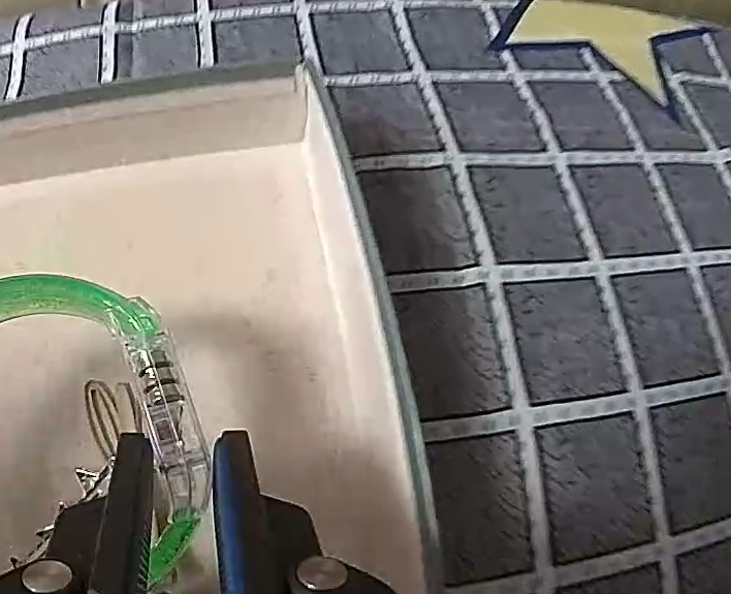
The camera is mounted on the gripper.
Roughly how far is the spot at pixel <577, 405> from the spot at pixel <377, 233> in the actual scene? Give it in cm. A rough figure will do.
approx. 8 cm

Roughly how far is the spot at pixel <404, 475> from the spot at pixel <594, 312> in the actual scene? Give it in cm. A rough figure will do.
approx. 9 cm

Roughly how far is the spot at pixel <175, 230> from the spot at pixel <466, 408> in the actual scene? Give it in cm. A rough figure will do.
approx. 10 cm

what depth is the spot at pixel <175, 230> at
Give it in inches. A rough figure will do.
approx. 7 in

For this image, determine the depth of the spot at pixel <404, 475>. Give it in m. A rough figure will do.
approx. 0.12 m

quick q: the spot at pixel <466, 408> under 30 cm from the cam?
yes

